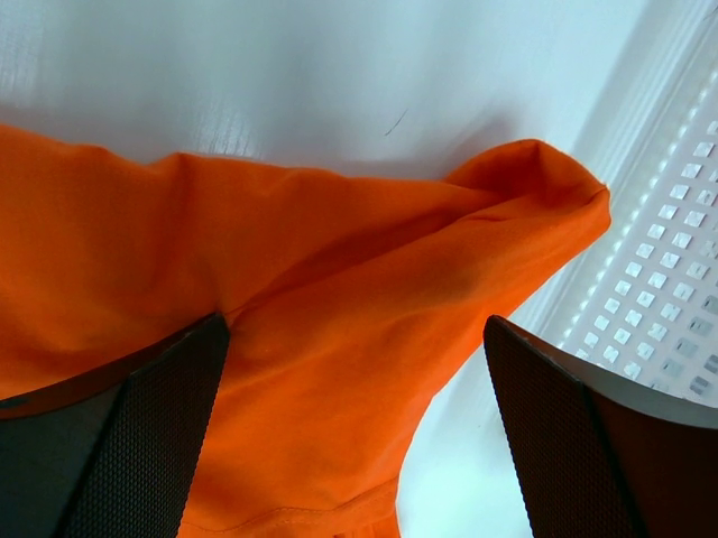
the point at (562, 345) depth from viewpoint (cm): 24.2
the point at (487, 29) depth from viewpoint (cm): 15.4
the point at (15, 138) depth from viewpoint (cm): 9.7
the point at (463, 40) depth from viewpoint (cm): 15.2
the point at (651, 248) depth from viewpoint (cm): 21.0
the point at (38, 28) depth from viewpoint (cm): 10.3
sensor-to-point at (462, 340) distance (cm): 17.1
